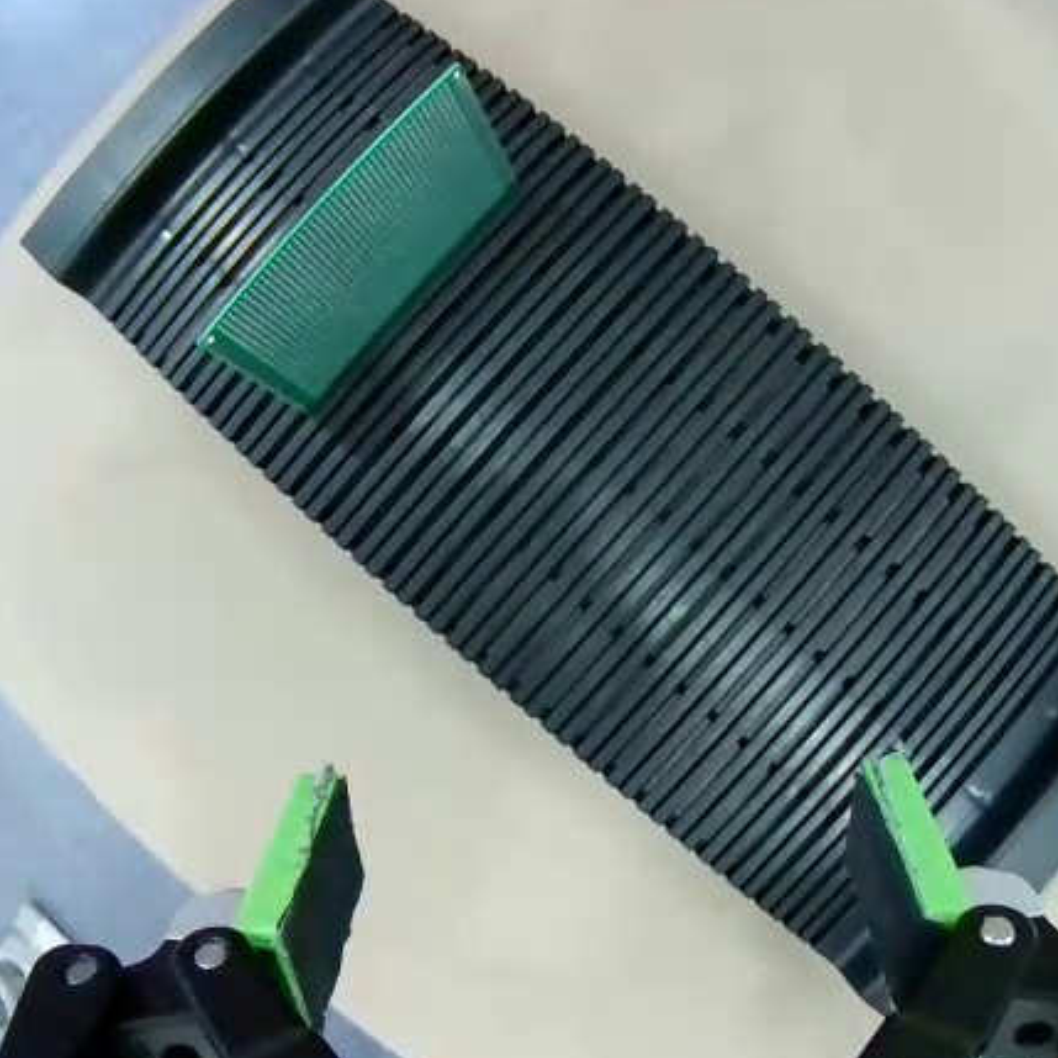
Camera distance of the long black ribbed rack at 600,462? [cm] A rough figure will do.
about 33 cm
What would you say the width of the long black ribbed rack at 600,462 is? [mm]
about 176 mm
